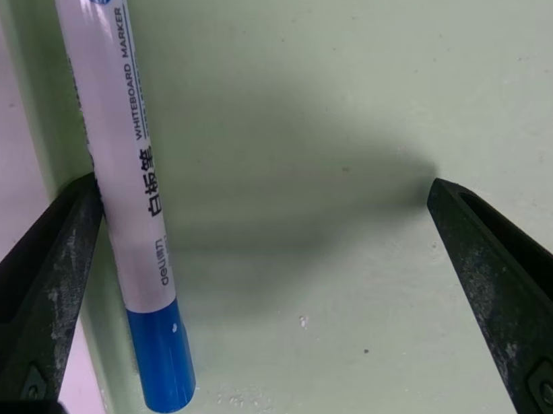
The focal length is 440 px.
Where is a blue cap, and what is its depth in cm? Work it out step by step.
Location: (160, 340)
Opposite edges: (137, 363), (190, 352)
Span in pixels = √((190 - 137)² + (363 - 352)²) = 54 px
Real span ≈ 1.7 cm
Distance from the camera = focal length × real span / span in pixels = 440 × 1.7 / 54 = 13.9 cm
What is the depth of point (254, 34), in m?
0.115
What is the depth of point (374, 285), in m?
0.141
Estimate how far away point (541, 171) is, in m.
0.129
